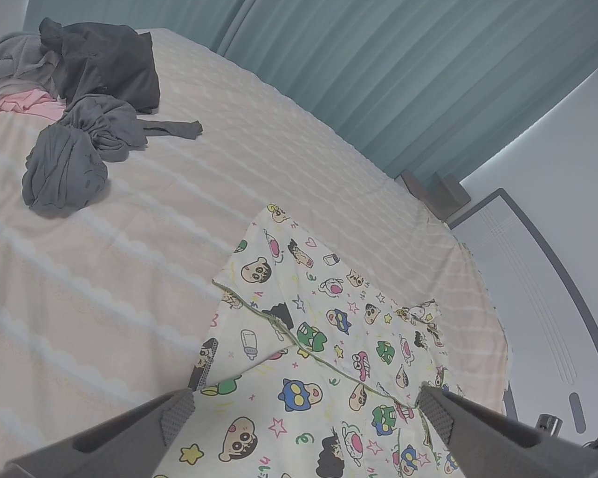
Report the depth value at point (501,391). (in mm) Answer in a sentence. Measured from the camera, point (501,391) is 502 mm away.
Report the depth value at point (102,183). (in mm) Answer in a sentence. Measured from the camera, point (102,183) is 260 mm away.
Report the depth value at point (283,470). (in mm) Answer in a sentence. Measured from the camera, point (283,470) is 189 mm away.
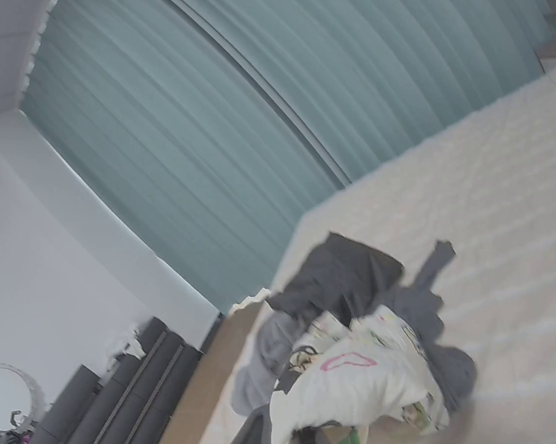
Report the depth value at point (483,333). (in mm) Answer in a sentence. Measured from the camera, point (483,333) is 280 mm away.
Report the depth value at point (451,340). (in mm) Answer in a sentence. Measured from the camera, point (451,340) is 309 mm away.
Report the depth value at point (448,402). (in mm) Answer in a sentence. Measured from the camera, point (448,402) is 213 mm away.
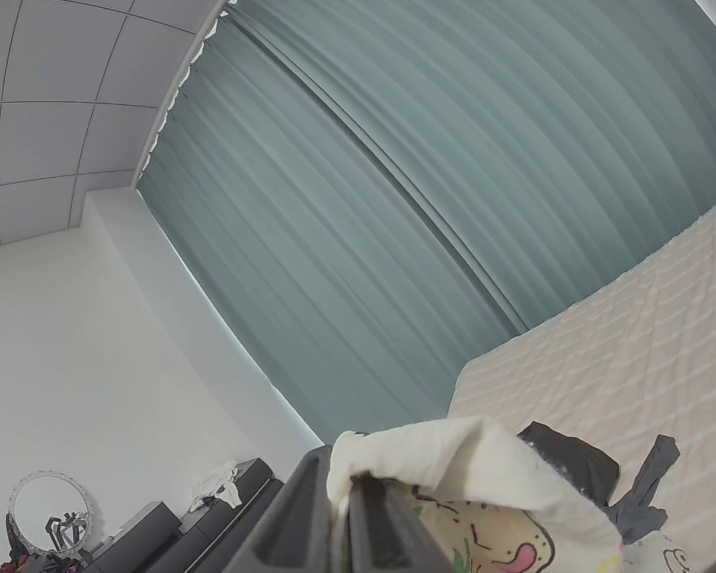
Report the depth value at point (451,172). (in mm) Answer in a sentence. Measured from the camera, point (451,172) is 1316 mm away.
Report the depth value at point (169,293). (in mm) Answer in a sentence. Measured from the camera, point (169,293) is 1956 mm away.
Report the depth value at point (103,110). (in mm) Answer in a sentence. Measured from the camera, point (103,110) is 1436 mm away.
